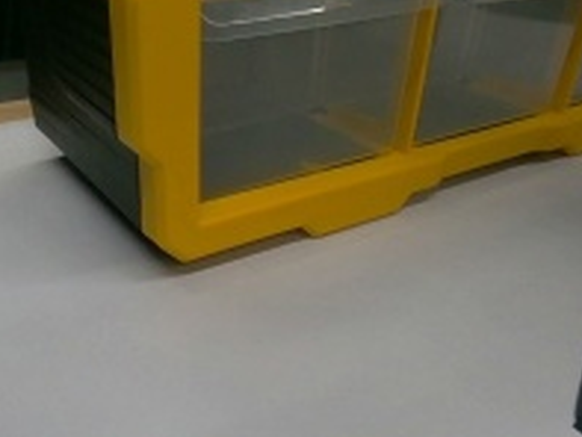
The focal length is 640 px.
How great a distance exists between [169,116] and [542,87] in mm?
239

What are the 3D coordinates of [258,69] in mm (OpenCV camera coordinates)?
(-13, -57, 254)

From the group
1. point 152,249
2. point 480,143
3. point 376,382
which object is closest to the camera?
point 376,382

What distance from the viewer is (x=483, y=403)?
8.33 inches

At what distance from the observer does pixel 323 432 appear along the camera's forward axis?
0.192 meters

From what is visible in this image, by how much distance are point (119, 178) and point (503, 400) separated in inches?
6.40

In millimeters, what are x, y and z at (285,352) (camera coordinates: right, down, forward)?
(-2, 47, 223)

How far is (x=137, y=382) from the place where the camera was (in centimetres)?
20.2

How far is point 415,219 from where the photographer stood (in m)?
0.322

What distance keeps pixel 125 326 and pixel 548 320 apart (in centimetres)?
16.0

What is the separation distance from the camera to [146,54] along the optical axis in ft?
0.673

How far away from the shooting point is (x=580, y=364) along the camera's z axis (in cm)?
23.3

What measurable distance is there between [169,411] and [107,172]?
11.8 centimetres

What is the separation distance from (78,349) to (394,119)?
18.1 cm

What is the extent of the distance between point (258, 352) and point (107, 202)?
134 mm

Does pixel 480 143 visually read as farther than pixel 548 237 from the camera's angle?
Yes

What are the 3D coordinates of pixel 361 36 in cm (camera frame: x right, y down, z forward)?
(2.8, -7.5, 27.9)

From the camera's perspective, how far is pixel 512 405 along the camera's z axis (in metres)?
0.211

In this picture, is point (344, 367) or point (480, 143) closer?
point (344, 367)

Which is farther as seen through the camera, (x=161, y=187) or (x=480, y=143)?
(x=480, y=143)

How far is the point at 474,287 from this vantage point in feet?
0.892

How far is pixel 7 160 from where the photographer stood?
0.351 m

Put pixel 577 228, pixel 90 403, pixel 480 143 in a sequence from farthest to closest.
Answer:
pixel 480 143
pixel 577 228
pixel 90 403
